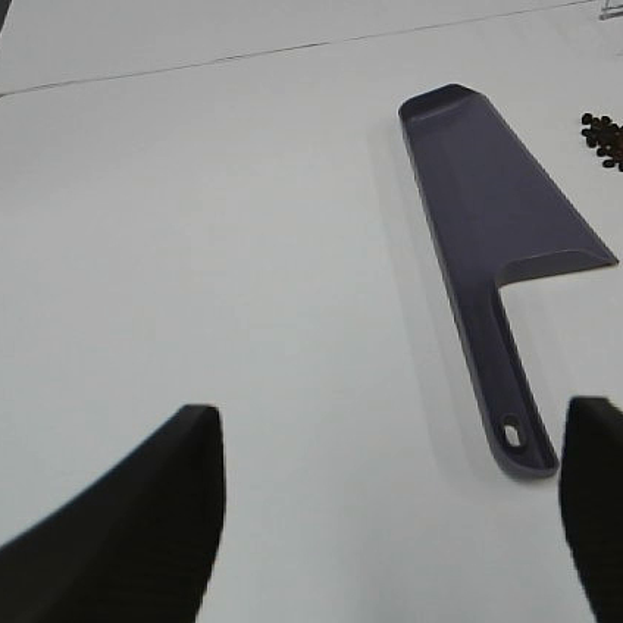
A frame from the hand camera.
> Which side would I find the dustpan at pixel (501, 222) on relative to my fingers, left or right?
right
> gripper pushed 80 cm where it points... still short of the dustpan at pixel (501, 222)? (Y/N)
N
